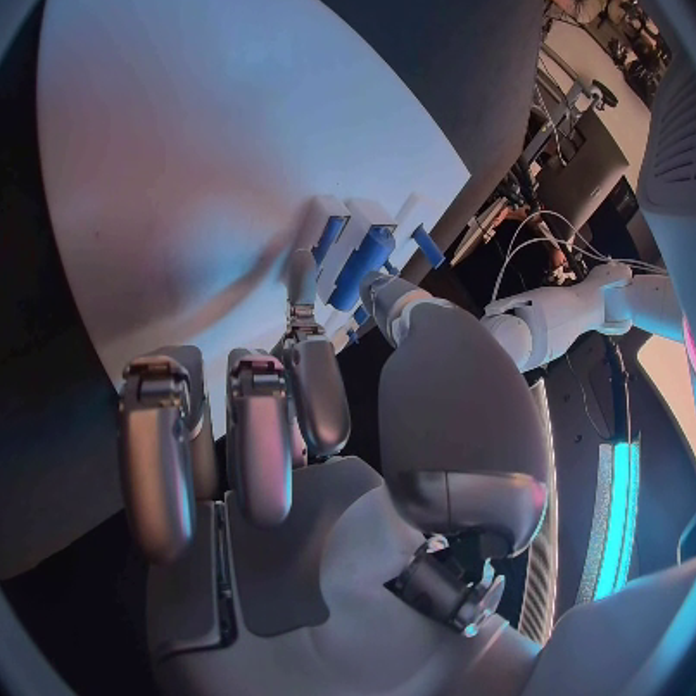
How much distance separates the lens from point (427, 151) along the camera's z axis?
148mm

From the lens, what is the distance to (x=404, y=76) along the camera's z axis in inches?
3.31

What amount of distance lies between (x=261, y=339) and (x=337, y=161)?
12.5 centimetres

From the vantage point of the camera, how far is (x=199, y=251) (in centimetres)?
8.3

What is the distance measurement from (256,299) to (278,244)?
0.036 metres

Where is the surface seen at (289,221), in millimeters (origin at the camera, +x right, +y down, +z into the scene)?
(-30, -52, 111)

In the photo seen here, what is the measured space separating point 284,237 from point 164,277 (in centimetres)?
6.3

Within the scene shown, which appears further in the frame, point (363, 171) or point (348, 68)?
point (363, 171)

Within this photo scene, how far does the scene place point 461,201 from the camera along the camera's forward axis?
0.356 metres

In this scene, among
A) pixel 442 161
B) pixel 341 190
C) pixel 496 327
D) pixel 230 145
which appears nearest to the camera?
pixel 230 145

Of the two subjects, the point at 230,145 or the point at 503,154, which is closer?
the point at 230,145

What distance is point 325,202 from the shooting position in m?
0.112

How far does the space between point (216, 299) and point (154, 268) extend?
0.137ft

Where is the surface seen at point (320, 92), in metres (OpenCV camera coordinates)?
(-0.010, -0.079, 0.067)

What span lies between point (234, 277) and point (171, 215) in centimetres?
4.8

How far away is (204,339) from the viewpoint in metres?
0.125

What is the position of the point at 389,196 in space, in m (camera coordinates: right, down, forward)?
(0.032, -0.092, 0.160)

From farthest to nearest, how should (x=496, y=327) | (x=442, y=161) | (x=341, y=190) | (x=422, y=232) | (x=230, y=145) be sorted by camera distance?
(x=496, y=327) → (x=422, y=232) → (x=442, y=161) → (x=341, y=190) → (x=230, y=145)

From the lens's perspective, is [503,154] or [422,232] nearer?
[422,232]

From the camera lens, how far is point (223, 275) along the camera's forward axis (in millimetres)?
103

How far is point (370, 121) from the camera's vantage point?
0.311 ft

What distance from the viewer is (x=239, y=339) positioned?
15.6cm

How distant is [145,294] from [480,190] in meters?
0.554
